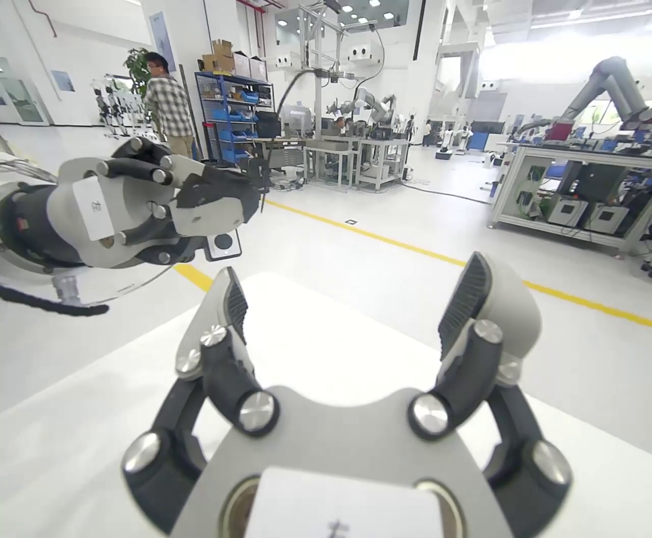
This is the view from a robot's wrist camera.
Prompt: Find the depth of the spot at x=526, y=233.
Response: About 267.4 cm.

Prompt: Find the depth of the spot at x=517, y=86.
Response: About 536.9 cm.

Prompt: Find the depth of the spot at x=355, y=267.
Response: About 189.9 cm.

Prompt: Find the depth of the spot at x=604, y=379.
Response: About 114.5 cm.

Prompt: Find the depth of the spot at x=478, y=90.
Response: About 541.7 cm.

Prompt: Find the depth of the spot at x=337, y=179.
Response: About 433.8 cm.

